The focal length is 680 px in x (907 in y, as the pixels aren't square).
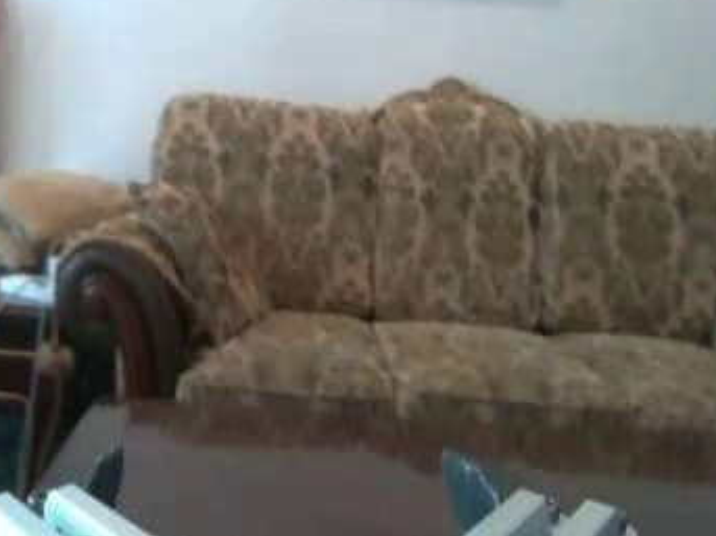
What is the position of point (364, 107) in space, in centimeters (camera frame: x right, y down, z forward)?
(1.3, -45.6, 258.1)

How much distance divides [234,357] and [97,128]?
3.815 ft

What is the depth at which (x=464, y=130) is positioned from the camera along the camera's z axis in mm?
2351

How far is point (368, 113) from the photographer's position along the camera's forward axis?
2371 millimetres

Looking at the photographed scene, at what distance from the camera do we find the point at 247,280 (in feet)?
6.598

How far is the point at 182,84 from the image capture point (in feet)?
8.190

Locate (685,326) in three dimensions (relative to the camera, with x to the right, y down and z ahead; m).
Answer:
(1.024, 0.136, 2.352)

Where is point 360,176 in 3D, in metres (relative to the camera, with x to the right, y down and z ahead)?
(-0.003, -0.234, 2.303)

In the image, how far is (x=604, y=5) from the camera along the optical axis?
2.628 metres

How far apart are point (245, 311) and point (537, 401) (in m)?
0.788

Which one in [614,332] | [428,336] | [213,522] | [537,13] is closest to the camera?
[213,522]

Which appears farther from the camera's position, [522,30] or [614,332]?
[522,30]

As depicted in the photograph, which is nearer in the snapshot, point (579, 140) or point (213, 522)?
point (213, 522)

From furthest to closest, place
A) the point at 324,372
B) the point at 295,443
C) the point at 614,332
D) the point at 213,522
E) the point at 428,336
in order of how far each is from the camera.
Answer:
the point at 614,332 → the point at 428,336 → the point at 324,372 → the point at 295,443 → the point at 213,522

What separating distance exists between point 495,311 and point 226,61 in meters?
1.179

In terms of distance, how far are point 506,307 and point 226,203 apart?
94.8cm

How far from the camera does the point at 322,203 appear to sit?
2267 mm

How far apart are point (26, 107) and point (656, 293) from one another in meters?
2.275

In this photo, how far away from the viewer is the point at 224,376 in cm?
168.1

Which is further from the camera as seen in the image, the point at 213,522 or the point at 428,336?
the point at 428,336

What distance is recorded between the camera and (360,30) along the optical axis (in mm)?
2551

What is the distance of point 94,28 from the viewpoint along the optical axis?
2442 mm

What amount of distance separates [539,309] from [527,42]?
2.560 feet
